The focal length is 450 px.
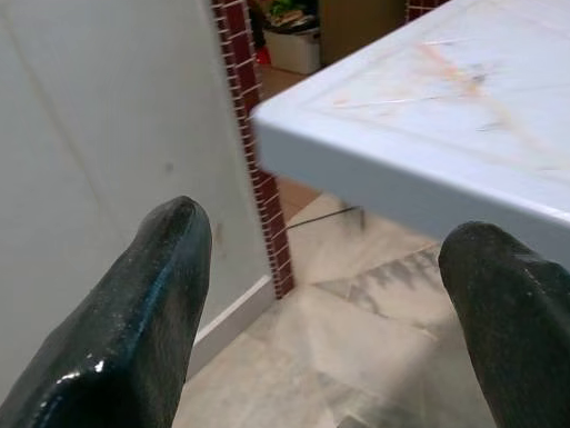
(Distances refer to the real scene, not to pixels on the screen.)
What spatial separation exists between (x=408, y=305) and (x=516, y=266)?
1.016m

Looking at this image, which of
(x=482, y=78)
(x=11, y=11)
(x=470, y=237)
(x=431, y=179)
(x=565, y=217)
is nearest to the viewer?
(x=470, y=237)

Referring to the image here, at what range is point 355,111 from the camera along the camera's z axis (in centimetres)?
29.9

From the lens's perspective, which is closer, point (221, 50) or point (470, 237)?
point (470, 237)

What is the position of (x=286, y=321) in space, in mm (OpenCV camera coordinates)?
(4, 254, 1052)

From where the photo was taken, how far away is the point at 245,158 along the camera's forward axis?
0.881 meters

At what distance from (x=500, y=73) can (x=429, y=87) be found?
53 mm

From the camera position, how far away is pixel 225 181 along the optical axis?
2.881ft

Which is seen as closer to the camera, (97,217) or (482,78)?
(482,78)

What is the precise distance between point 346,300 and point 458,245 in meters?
1.007

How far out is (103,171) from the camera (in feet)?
2.263

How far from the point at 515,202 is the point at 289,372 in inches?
32.36

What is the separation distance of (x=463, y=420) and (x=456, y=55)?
727mm

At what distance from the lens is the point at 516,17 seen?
0.405 metres

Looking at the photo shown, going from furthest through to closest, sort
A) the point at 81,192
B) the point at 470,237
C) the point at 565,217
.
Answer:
the point at 81,192
the point at 565,217
the point at 470,237

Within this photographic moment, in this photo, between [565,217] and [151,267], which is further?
[565,217]

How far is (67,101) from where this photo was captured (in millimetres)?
620

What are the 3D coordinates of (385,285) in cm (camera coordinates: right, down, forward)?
(24.8, 17.5, 109.5)

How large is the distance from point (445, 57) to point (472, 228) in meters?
0.300

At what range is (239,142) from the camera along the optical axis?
2.829 feet

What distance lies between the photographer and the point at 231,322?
3.310 feet

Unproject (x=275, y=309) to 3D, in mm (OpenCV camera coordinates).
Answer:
(-23, 232, 1086)

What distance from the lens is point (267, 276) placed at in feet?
3.466
